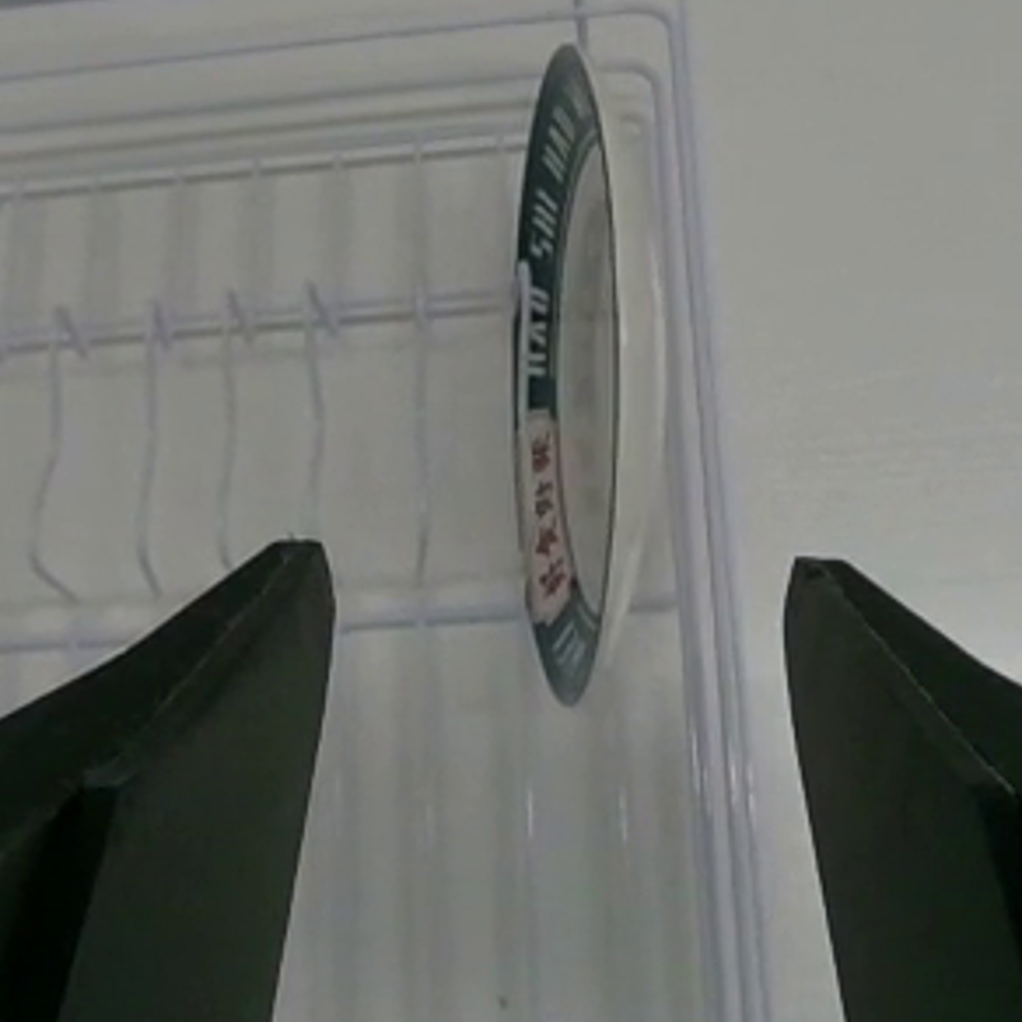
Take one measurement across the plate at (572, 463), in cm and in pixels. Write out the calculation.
Actual size ≈ 16.4 cm
Edge pixels: (589, 64), (589, 684)
Apparent size = 684 - 64 = 620 px
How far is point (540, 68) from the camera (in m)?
0.52
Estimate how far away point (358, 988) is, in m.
0.44
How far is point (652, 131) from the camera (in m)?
0.51
